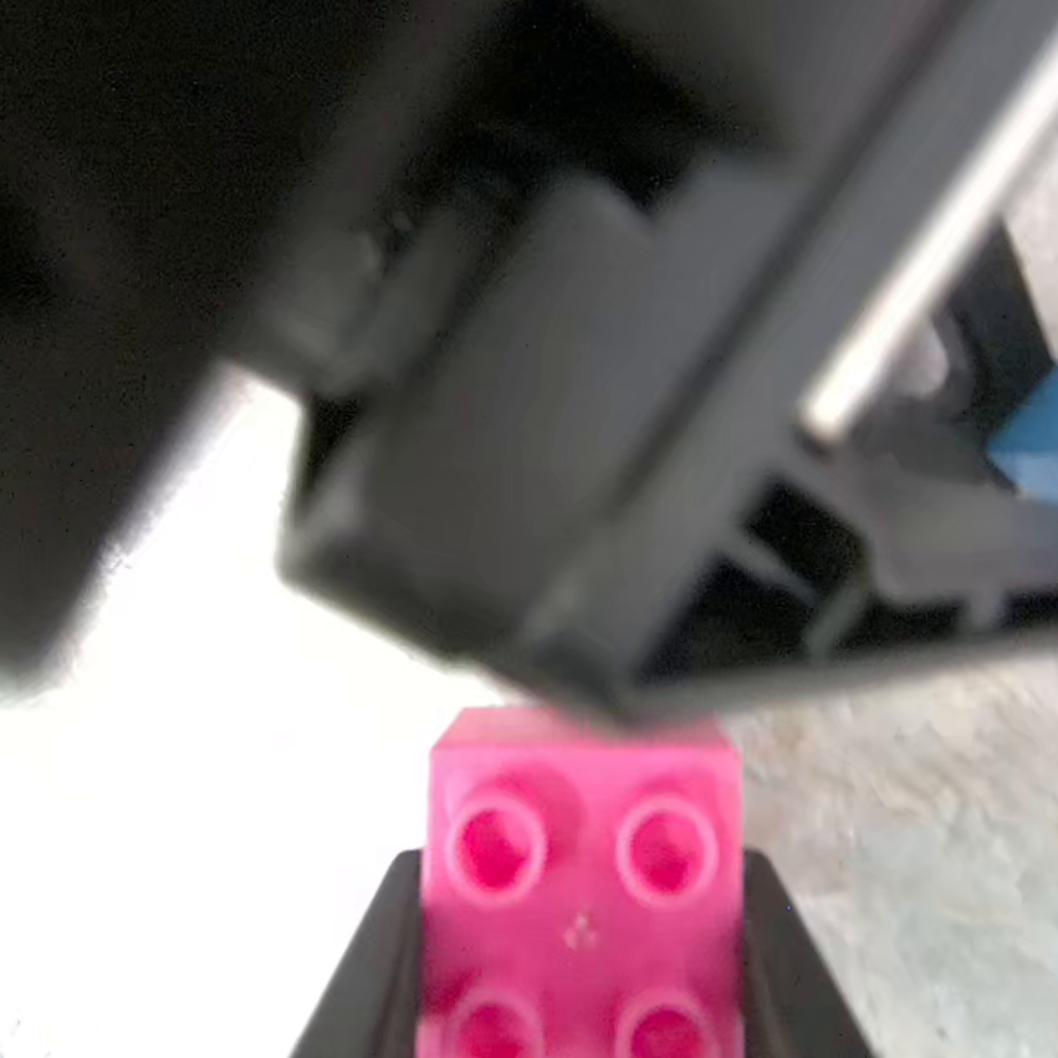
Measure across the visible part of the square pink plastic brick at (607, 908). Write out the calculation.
True size: about 3.2 cm
Edges: (423, 907), (741, 910)
Size in the image = sqrt((741 - 423)^2 + (910 - 907)^2) = 318 px
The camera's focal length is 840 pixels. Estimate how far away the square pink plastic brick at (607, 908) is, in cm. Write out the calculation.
Distance = focal length * true size / size in the image = 840 * 3.2 / 318 = 8.5 cm
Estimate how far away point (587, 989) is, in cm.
8.4
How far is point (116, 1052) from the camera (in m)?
0.12
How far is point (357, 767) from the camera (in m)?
0.12
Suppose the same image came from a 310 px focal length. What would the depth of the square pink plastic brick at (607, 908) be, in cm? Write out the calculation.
Distance = focal length * true size / size in the image = 310 * 3.2 / 318 = 3.1 cm
